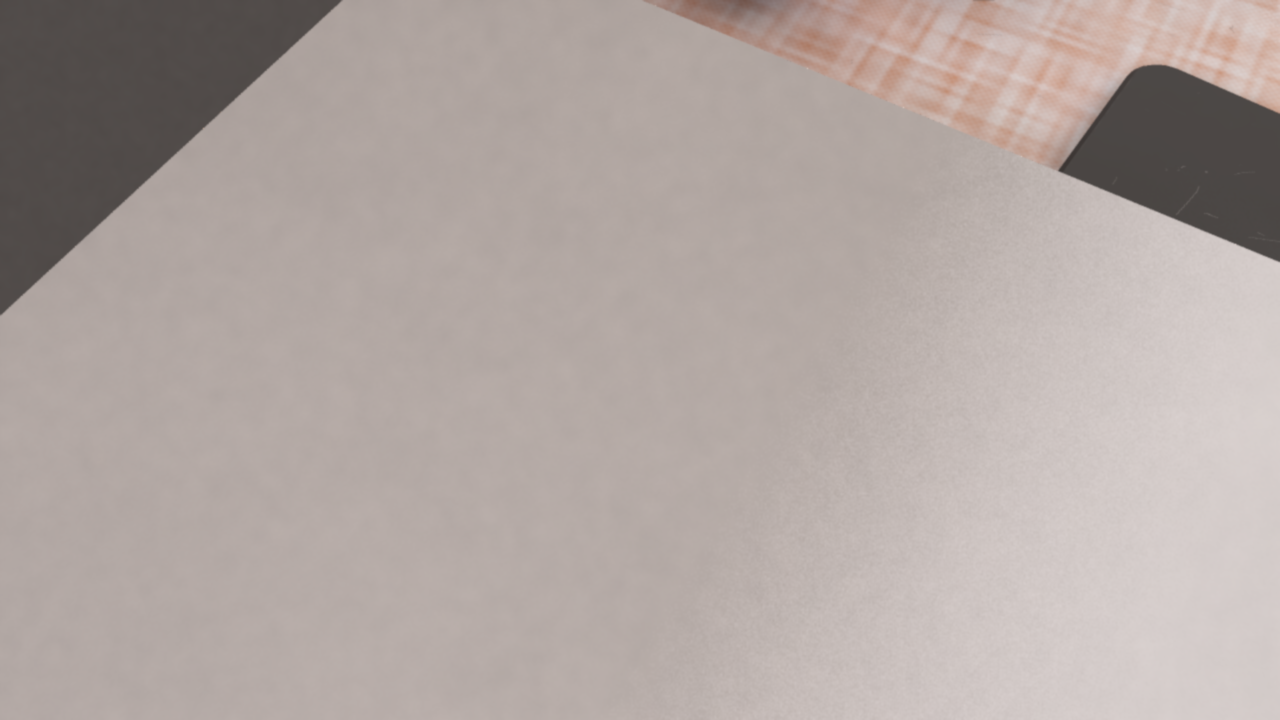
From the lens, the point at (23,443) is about 0.225 m away.
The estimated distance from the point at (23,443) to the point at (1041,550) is 0.187 m.
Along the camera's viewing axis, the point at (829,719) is 0.196 m out.
